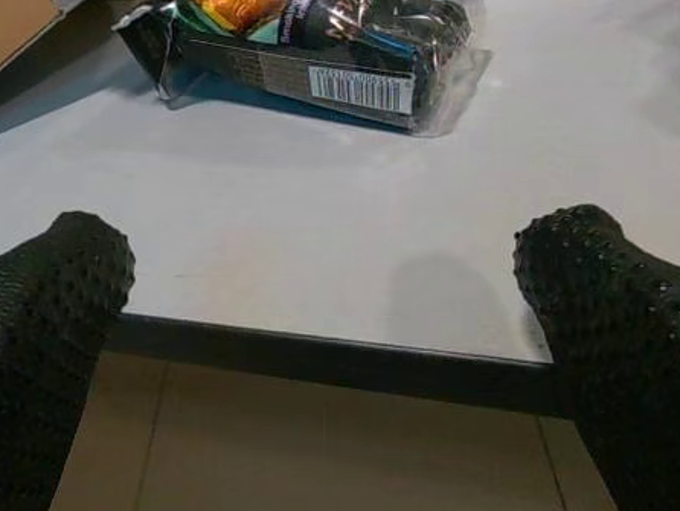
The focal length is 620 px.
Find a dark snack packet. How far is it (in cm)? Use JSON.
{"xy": [365, 49], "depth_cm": 17.5}
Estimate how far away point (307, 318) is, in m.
0.143
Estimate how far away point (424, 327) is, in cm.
13.4
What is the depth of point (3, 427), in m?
0.063
